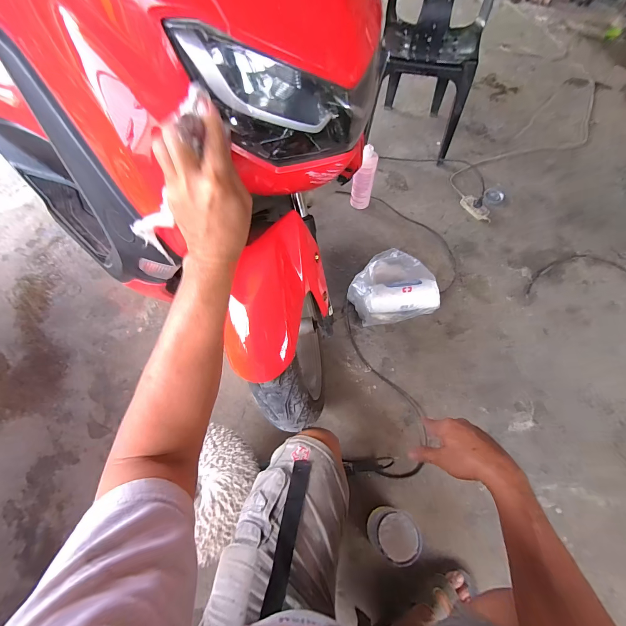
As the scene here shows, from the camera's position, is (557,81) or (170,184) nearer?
(170,184)

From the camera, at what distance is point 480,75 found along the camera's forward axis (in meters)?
1.752

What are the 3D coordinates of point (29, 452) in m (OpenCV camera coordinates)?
(-0.781, 0.385, 0.845)

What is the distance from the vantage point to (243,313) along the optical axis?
553 millimetres

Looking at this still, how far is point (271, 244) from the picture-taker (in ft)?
1.694

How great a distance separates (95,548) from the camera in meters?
0.210

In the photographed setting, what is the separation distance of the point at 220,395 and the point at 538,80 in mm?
2293

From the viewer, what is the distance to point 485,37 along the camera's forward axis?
196.5 centimetres

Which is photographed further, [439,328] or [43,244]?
[43,244]

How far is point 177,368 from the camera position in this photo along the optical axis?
12.69 inches

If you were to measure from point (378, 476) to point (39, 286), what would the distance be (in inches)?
51.87

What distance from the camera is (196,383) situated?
0.329 metres

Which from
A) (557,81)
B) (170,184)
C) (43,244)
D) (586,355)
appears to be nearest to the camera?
(170,184)

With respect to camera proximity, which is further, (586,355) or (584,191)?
(584,191)

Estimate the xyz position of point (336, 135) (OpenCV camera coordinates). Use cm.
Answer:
(3.1, -23.2, 40.0)

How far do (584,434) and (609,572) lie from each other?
312 mm

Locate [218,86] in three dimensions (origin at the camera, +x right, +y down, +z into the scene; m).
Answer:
(-0.097, -0.232, 0.313)

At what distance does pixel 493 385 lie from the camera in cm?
91.3

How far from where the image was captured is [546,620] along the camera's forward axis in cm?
31.7

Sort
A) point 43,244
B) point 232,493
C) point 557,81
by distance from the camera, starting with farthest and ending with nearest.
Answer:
point 557,81 > point 43,244 > point 232,493

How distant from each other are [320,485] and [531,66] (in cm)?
239.8

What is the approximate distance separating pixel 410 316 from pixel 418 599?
2.305 feet

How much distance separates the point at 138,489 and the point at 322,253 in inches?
39.34
